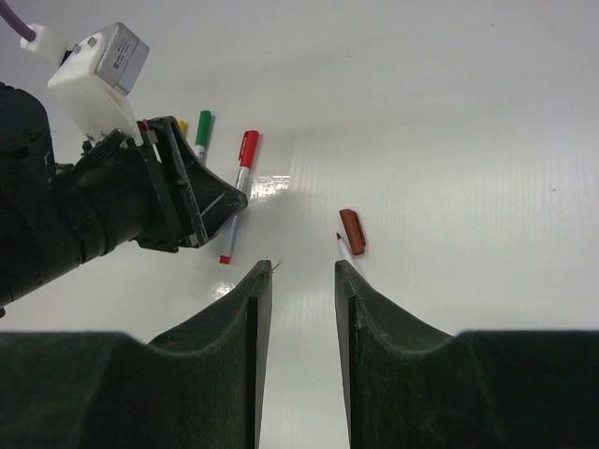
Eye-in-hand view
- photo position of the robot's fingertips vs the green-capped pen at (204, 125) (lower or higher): lower
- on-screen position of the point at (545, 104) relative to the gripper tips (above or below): above
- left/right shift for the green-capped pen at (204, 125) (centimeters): left: 11.0
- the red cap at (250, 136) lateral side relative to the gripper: left
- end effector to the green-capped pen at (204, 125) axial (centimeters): 26.2
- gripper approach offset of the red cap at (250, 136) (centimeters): 23.3
